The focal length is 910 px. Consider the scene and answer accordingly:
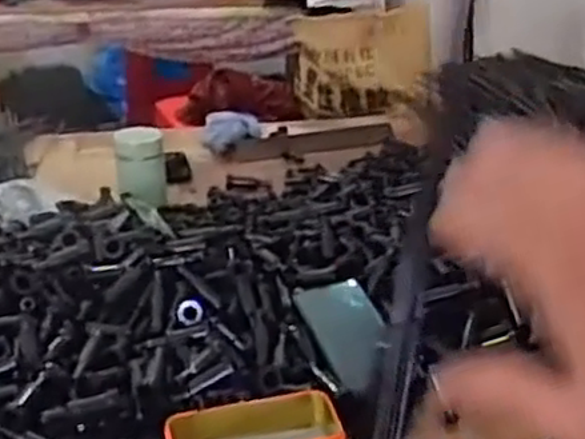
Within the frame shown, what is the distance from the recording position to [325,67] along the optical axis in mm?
2158

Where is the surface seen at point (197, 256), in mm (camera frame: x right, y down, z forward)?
(-101, 40, 975)

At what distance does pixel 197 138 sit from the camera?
142.7 cm

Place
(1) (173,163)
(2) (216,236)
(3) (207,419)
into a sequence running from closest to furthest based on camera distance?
1. (3) (207,419)
2. (2) (216,236)
3. (1) (173,163)

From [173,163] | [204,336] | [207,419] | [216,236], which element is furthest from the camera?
[173,163]

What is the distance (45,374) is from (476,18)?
49.93 inches

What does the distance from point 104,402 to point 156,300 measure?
17.5 centimetres

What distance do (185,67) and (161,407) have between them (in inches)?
85.83

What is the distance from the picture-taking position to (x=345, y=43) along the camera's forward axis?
6.991 ft

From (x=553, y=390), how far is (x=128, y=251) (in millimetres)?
695

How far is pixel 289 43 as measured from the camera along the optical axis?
92.40 inches

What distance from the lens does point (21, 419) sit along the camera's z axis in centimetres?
75.7

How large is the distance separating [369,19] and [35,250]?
1.31 meters

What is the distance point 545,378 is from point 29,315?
2.104 ft

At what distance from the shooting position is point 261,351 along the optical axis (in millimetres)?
876

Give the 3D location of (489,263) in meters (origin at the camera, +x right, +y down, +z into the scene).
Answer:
(0.067, 0.015, 0.303)

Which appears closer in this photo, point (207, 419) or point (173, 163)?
point (207, 419)

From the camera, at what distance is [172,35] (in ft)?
7.84

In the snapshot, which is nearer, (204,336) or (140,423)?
(140,423)

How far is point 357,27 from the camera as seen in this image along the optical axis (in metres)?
2.10

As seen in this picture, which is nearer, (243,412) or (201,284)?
(243,412)

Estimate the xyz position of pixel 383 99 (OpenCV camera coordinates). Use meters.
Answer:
(0.209, -0.276, 2.092)

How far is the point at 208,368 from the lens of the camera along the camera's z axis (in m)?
0.79
